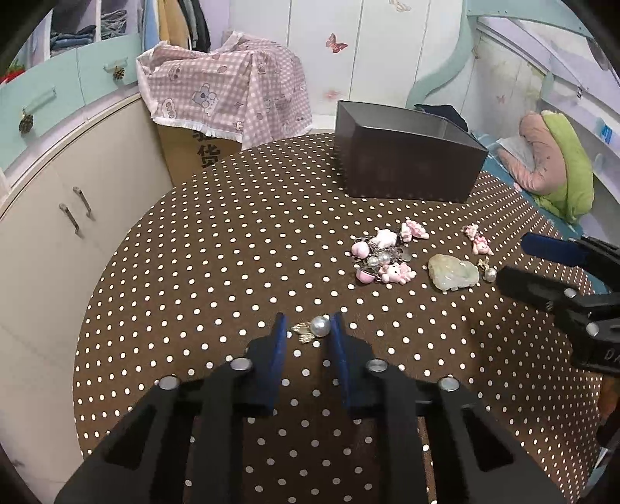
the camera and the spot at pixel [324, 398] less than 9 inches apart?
yes
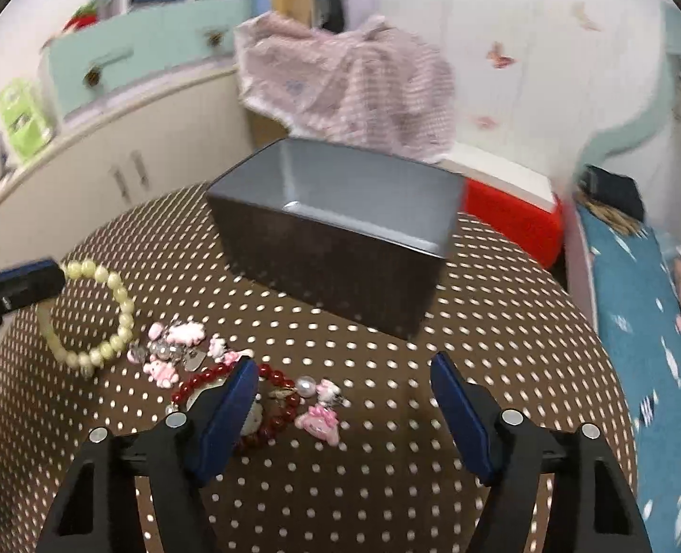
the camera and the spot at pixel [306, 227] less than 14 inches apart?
yes
